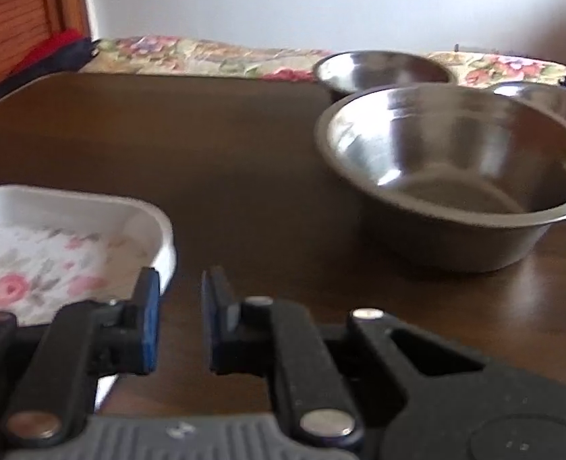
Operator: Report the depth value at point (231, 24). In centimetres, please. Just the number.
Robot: 214.7
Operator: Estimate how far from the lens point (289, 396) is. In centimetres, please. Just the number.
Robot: 6.6
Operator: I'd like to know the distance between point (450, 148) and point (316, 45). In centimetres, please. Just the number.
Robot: 194.1
